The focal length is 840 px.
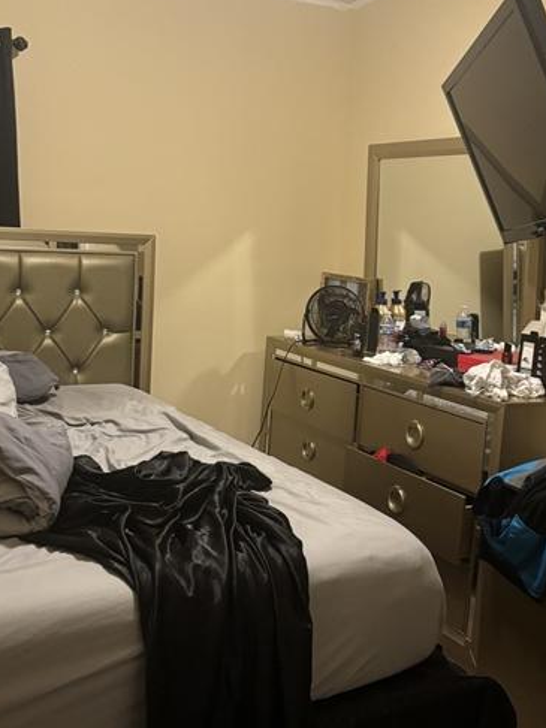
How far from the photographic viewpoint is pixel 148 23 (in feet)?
11.9

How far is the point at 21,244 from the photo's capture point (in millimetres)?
3375

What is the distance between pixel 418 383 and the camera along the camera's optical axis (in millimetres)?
2907

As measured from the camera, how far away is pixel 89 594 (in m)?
1.61

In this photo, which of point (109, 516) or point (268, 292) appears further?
point (268, 292)

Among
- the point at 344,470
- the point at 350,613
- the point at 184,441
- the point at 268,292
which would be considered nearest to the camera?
the point at 350,613

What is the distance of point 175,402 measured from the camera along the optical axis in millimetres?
3951

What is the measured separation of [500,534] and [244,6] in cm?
270

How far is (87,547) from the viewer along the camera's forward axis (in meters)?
1.75

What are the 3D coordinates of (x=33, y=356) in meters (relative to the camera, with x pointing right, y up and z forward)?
(-0.92, 0.03, 3.24)

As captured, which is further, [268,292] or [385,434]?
[268,292]

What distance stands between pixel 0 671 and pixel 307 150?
311cm

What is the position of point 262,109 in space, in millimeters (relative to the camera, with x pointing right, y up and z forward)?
(-50, 1217, 3946)

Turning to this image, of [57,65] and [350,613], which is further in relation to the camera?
[57,65]

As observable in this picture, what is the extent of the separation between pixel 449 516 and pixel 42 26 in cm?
252

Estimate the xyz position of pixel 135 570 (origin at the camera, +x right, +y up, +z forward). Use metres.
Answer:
(-0.27, -0.40, 1.67)

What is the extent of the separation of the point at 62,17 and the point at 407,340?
1.98 meters

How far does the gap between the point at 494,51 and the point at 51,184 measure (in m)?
1.97

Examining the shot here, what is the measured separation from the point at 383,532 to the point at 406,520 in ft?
3.20

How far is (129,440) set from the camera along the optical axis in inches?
103

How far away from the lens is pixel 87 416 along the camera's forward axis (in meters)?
2.83

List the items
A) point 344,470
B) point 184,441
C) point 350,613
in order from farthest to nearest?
1. point 344,470
2. point 184,441
3. point 350,613

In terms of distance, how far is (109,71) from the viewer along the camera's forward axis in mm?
3570
